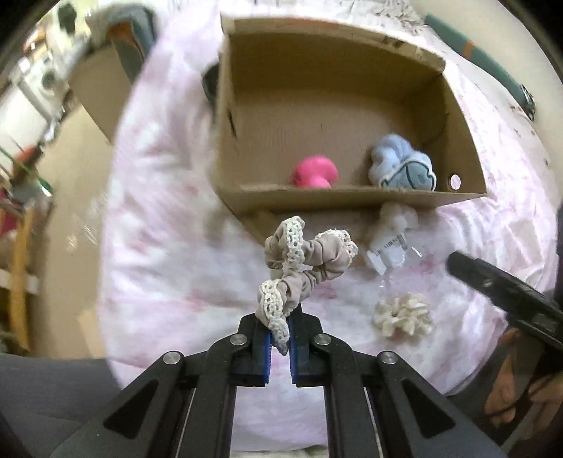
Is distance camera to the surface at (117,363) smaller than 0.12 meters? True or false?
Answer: False
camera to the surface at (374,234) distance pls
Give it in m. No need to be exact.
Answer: I'd estimate 0.21 meters.
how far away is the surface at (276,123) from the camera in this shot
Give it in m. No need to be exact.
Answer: 0.24 meters.
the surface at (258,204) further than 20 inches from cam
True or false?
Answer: False
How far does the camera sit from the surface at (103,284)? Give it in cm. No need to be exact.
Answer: The depth is 19 centimeters.
